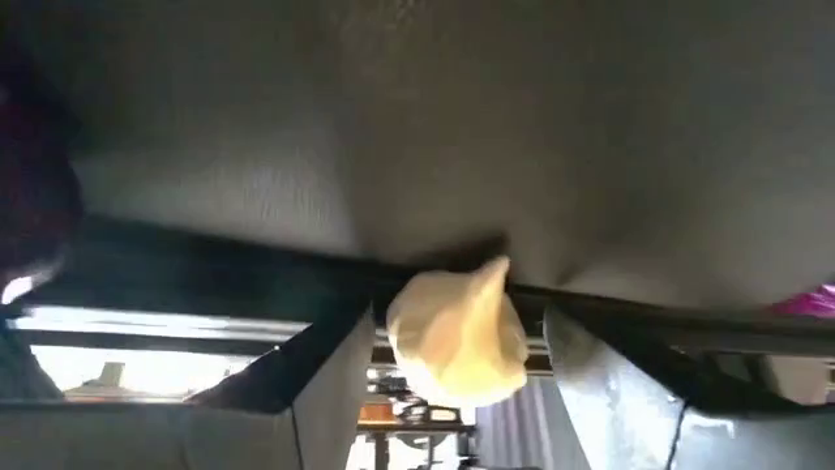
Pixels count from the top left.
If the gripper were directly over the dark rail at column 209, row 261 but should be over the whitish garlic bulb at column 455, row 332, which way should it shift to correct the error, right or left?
Right
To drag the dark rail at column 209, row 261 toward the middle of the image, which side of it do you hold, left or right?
Right
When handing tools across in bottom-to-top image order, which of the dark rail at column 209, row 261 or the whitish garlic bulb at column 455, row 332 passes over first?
The whitish garlic bulb
